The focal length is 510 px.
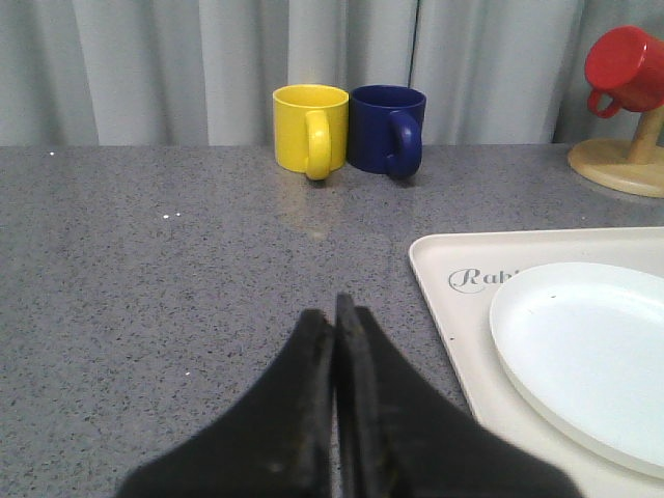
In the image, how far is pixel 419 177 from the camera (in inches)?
23.24

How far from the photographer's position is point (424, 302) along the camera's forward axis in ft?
1.292

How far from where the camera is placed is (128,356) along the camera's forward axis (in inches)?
13.29

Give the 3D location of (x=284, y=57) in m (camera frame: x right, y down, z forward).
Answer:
(-0.060, -0.209, 0.633)

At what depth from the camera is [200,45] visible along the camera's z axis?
2.005 ft

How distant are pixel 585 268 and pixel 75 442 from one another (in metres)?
0.375

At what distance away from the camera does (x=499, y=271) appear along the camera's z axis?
43.1cm

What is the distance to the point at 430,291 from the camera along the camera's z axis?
0.405m

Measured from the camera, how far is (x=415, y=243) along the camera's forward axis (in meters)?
0.446

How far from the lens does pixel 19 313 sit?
0.370 metres

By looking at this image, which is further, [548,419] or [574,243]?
[574,243]

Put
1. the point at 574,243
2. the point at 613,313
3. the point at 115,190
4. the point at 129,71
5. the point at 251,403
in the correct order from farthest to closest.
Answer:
the point at 129,71
the point at 115,190
the point at 574,243
the point at 613,313
the point at 251,403

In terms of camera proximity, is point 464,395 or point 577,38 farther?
point 577,38

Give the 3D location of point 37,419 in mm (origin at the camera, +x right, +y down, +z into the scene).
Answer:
(-169, 111, 294)

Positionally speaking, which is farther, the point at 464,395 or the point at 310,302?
the point at 310,302

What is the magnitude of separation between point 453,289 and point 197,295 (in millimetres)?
202

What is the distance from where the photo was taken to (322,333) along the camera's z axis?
0.105m

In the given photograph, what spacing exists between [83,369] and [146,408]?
0.186ft

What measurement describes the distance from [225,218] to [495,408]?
0.301m

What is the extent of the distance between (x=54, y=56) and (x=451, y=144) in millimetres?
511

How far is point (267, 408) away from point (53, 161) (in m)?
0.622

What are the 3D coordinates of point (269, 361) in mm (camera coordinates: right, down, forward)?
(-42, 89, 336)

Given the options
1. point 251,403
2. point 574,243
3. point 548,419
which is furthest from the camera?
point 574,243
